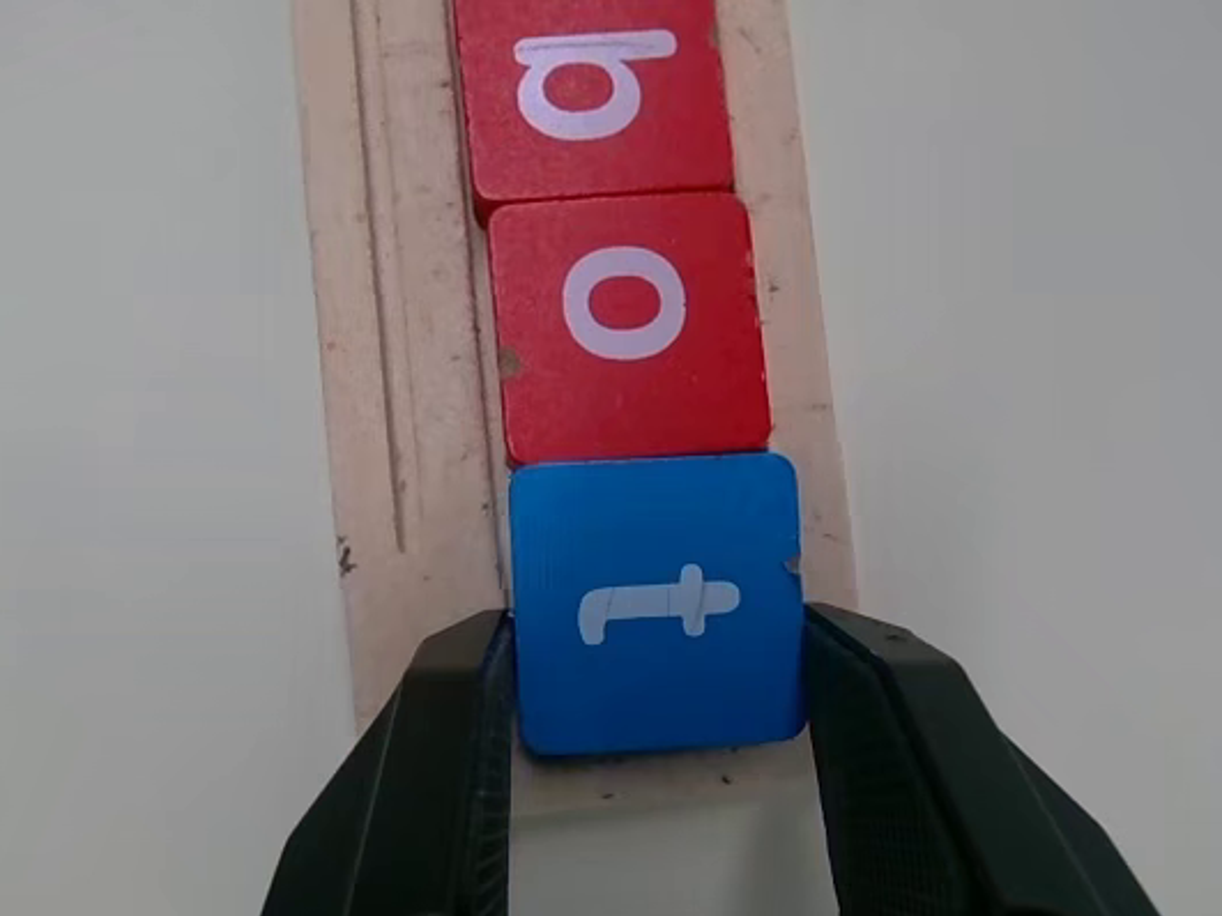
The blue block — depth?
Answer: about 95 millimeters
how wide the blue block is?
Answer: about 30 millimeters
